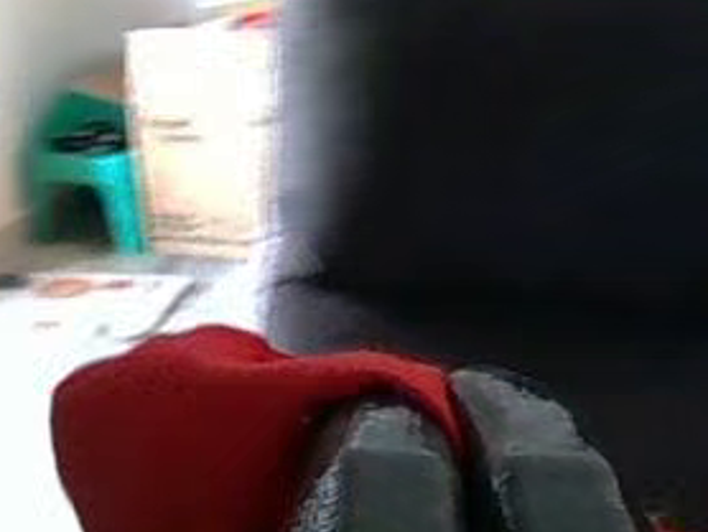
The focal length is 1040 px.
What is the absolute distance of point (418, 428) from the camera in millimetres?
82

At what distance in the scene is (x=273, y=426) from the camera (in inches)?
3.76

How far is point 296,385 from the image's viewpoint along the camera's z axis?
0.309ft

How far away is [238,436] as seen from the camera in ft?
0.322

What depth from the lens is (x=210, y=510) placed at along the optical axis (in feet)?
0.333

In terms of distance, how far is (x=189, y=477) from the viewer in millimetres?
102

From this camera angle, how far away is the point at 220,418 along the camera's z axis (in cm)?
10.0

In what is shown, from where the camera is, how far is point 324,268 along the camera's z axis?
1.835ft
